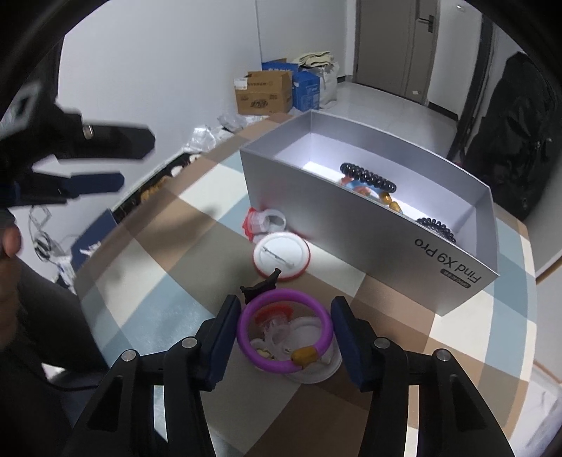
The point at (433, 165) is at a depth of fourteen centimetres.
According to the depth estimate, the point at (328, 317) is eleven centimetres from the camera.
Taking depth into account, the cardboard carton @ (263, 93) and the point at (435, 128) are one hundred thirty-seven centimetres apart.
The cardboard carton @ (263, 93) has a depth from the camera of eighty-six centimetres.
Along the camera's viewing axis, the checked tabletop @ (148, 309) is thirteen centimetres out.
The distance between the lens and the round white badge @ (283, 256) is sixteen centimetres.
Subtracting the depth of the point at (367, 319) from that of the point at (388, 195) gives four centimetres.
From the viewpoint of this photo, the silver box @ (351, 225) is twelve centimetres away.
